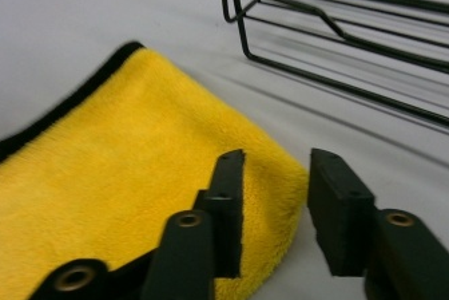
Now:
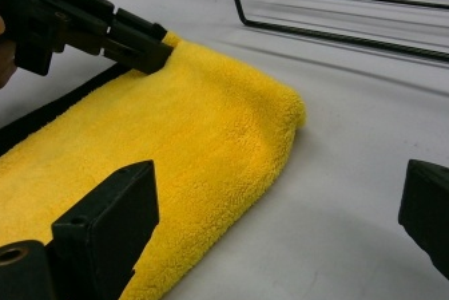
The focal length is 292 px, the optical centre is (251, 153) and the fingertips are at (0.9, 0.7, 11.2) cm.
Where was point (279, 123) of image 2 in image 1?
[282, 206]
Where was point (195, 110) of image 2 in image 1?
[184, 168]
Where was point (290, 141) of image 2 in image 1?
[295, 227]
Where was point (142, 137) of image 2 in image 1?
[118, 197]
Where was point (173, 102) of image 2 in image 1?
[158, 153]
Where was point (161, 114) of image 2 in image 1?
[143, 168]
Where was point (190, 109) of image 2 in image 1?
[178, 165]
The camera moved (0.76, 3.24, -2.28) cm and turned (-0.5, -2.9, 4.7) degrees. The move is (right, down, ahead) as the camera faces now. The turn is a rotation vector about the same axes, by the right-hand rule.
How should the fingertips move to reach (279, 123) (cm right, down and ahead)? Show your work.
Same point in image 1: (282, 206)
Lens distortion: small
Without the rotation = (282, 206) rotated by (0.5, 2.9, -4.7) degrees = (301, 200)
Shift in y = 200 - 123 = 77 px
Pixels from centre = 200 - 153 = 47 px
Depth = (focal length * move down - pixels from centre * move ahead) / shift = (292 * 3.24 - 47 * (-2.28)) / 77 = (946.08 - (-107.16)) / 77 = 1053.24 / 77 = 13.7 cm
Right of the camera = (x - centre x) * depth / focal length = (279 - 251) * 13.7 / 292 = 1.3 cm
Down from the camera = (y - centre y) * depth / focal length = (123 - 153) * 13.7 / 292 = -1.4 cm
From the fingertips = (right, down, depth) - fingertips = (1.3, -1.4, 13.7) - (0.9, 0.7, 11.2) = (0.4, -2.1, 2.5) cm
Between the fingers? no
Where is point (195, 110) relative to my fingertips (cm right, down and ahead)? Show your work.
Same point in image 1: (184, 168)
Lens distortion: small
Without the rotation = (184, 168) rotated by (0.5, 2.9, -4.7) degrees = (201, 170)
Shift in y = 170 - 110 = 60 px
Pixels from centre = 170 - 153 = 17 px
Depth = (focal length * move down - pixels from centre * move ahead) / shift = (292 * 3.24 - 17 * (-2.28)) / 60 = (946.08 - (-38.76)) / 60 = 984.84 / 60 = 16.4 cm
Right of the camera = (x - centre x) * depth / focal length = (195 - 251) * 16.4 / 292 = -3.1 cm
Down from the camera = (y - centre y) * depth / focal length = (110 - 153) * 16.4 / 292 = -2.4 cm
From the fingertips = (right, down, depth) - fingertips = (-3.1, -2.4, 16.4) - (0.9, 0.7, 11.2) = (-4.0, -3.1, 5.2) cm
Between the fingers? no
